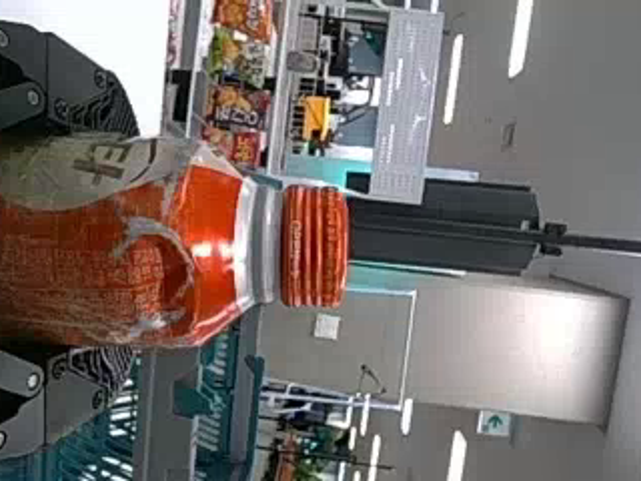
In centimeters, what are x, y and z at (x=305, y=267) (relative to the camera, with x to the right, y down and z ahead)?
(-0.5, 0.8, 13.5)

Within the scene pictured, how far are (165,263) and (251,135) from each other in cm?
151.7

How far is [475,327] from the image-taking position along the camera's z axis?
235.7cm

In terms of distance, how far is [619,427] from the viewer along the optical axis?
2.238m

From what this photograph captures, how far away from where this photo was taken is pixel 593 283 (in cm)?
260.2

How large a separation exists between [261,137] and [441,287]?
1.315 meters

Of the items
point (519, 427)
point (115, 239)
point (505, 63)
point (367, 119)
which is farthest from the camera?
point (367, 119)

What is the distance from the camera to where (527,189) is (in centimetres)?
169.6

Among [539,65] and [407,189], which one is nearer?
[407,189]

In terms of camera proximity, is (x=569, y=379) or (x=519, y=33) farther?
(x=519, y=33)

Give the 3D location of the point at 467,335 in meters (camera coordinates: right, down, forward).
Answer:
(0.785, 0.510, 2.362)

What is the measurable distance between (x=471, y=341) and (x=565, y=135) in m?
1.831

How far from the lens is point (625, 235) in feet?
7.990

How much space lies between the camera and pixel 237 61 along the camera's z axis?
1.514m

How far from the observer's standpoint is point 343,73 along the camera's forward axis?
28.349 ft

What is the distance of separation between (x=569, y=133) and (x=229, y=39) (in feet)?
8.756

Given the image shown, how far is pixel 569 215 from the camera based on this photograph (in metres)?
2.999

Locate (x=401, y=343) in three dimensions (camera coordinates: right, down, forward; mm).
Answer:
(435, 557, 2367)

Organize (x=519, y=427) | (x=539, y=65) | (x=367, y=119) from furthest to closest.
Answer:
1. (x=367, y=119)
2. (x=539, y=65)
3. (x=519, y=427)

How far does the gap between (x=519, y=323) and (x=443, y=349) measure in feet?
1.377

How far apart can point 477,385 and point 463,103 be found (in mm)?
4322

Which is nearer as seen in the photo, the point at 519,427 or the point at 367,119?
the point at 519,427

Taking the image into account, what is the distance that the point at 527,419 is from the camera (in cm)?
308.5
